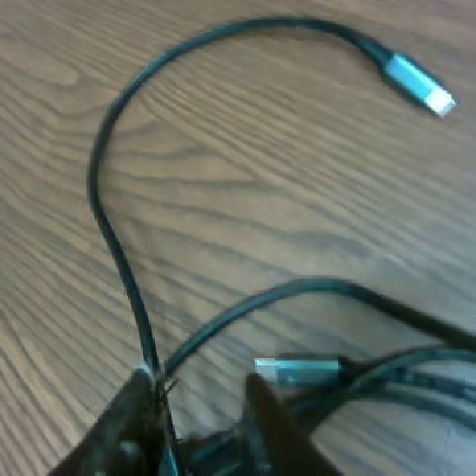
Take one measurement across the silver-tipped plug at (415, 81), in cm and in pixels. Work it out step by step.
Actual span: about 3.1 cm
Edge pixels: (391, 60), (449, 110)
Apparent span = sqrt((449 - 391)^2 + (110 - 60)^2) = 77 px
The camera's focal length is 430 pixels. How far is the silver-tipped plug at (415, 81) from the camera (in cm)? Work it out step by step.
Depth = focal length * actual span / apparent span = 430 * 3.1 / 77 = 17.3 cm
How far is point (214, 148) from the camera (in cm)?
19.5
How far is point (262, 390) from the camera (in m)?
0.08
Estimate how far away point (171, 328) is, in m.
0.17
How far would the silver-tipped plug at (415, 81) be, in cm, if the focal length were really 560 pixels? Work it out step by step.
Depth = focal length * actual span / apparent span = 560 * 3.1 / 77 = 22.5 cm
